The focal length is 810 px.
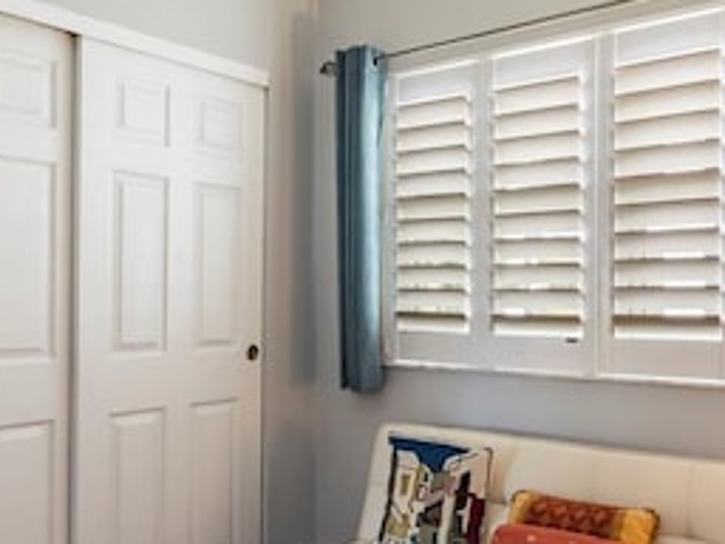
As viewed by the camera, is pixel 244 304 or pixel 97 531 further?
pixel 244 304

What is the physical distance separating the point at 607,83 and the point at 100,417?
198cm

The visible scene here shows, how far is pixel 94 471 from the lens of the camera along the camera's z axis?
2.69m

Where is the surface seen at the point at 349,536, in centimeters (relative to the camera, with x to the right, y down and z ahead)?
(-4, 109, 332)

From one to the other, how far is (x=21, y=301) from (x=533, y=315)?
1.64m

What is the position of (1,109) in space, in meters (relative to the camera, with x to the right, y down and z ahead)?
(-1.07, -0.48, 2.51)

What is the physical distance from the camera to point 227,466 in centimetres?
313

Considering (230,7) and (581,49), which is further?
(230,7)

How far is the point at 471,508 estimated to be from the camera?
8.21ft

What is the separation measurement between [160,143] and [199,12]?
52cm

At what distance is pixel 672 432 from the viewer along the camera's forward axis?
7.99 ft

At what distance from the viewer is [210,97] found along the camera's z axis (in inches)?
121

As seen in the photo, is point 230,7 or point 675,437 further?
point 230,7

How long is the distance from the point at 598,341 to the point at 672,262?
0.35m

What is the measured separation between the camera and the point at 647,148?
2470mm

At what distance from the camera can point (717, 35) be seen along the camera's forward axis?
235 centimetres

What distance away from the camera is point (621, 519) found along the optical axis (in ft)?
7.13

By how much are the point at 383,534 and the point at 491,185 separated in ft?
4.09

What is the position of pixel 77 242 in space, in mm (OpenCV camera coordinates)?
(-902, -92, 2661)

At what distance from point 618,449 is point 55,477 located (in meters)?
1.79

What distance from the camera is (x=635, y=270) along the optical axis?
2.50 meters
